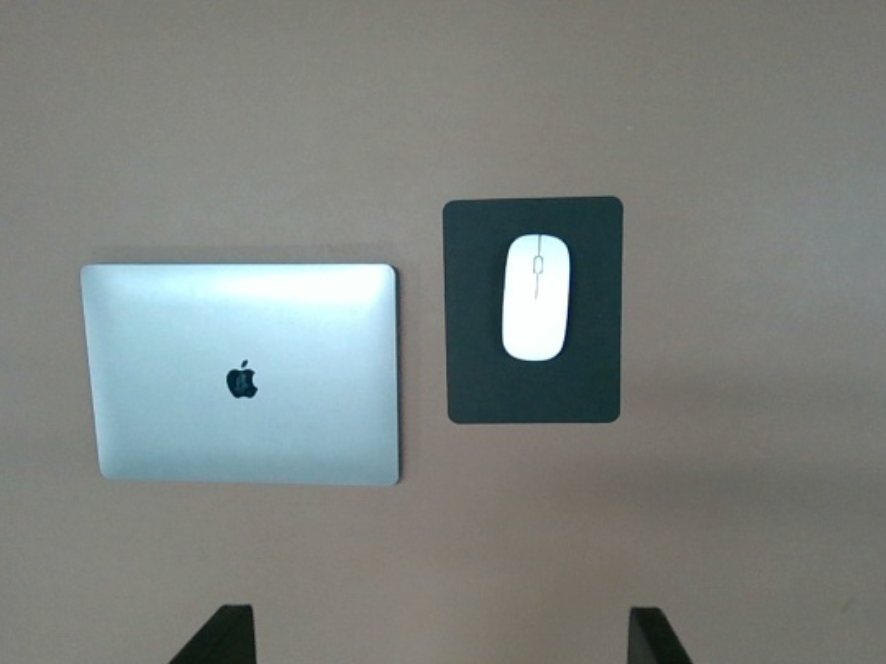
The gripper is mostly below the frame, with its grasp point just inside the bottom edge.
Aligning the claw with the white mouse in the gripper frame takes 2 inches right and 5 inches up.
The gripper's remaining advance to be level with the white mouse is 16 inches.
